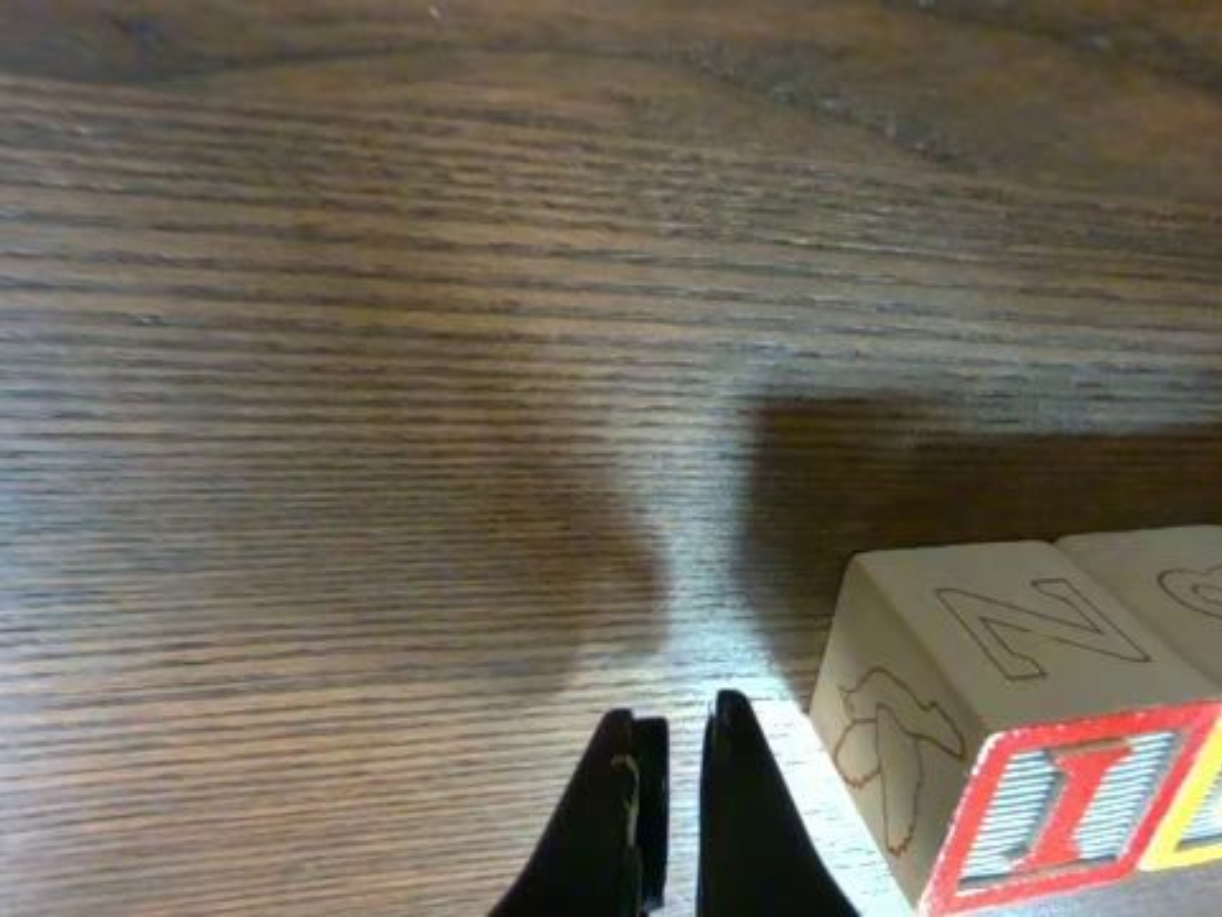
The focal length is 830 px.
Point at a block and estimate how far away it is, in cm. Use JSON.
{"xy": [1011, 714], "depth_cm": 8.0}
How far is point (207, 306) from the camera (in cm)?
7.3
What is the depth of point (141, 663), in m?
0.09
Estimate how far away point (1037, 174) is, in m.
0.09
